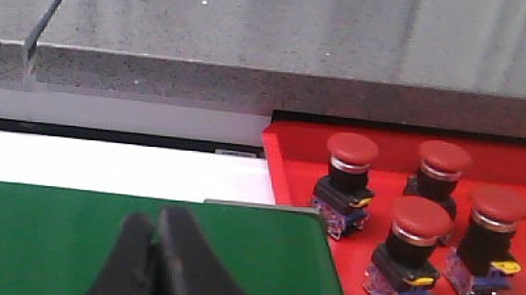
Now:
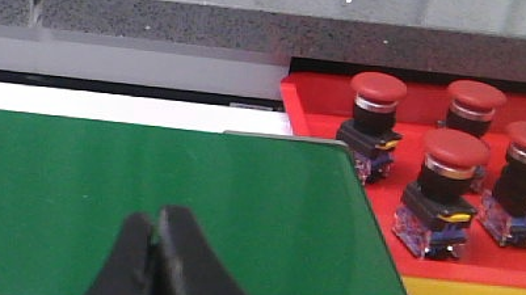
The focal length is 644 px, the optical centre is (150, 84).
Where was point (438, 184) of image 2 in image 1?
[404, 249]
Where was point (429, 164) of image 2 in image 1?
[396, 231]
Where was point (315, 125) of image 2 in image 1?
[295, 173]
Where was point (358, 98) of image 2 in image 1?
[333, 159]
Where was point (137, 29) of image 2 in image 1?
[126, 84]
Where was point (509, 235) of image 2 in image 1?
[472, 292]
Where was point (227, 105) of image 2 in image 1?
[212, 152]
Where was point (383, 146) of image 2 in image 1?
[356, 204]
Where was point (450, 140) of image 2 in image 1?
[415, 209]
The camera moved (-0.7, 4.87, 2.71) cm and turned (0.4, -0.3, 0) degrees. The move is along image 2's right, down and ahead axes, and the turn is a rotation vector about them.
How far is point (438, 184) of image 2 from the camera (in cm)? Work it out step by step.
Match in image 1: (404, 249)
Lens distortion: small
Without the rotation = (404, 249) rotated by (-0.4, 0.3, 0) degrees = (408, 254)
Disparity in y = 254 − 184 = 70 px
Pixels from centre = 254 − 84 = 170 px
Depth = (focal length × move down − pixels from centre × move ahead) / disparity = (644 × 4.87 − 170 × 2.71) / 70 = (3136.28 − 460.7) / 70 = 2675.58 / 70 = 38.2 cm
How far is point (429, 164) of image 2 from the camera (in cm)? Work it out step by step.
Match in image 1: (396, 231)
Lens distortion: small
Without the rotation = (396, 231) rotated by (-0.4, 0.3, 0) degrees = (400, 236)
Disparity in y = 236 − 164 = 72 px
Pixels from centre = 236 − 84 = 152 px
Depth = (focal length × move down − pixels from centre × move ahead) / disparity = (644 × 4.87 − 152 × 2.71) / 72 = (3136.28 − 411.92) / 72 = 2724.36 / 72 = 37.8 cm
